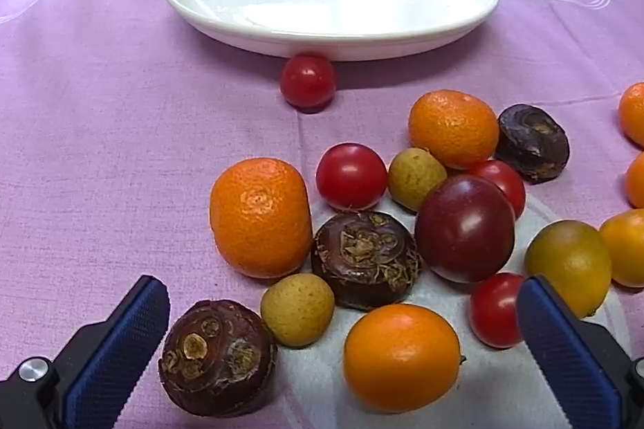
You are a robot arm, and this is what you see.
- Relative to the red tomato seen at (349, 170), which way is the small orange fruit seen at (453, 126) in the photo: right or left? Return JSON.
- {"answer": "right"}
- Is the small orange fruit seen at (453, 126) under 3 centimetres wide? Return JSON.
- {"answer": false}
